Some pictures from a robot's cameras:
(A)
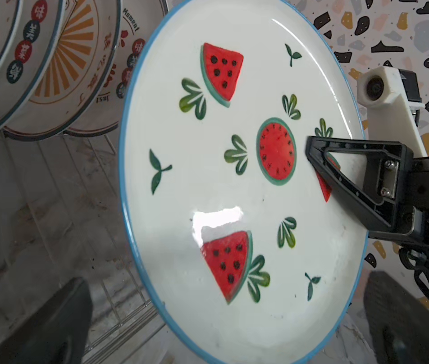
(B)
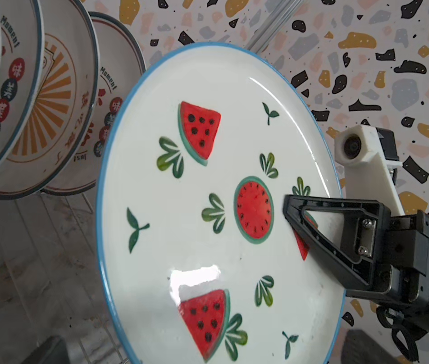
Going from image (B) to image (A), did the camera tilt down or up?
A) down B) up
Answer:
A
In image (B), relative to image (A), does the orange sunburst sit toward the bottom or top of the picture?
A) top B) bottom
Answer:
B
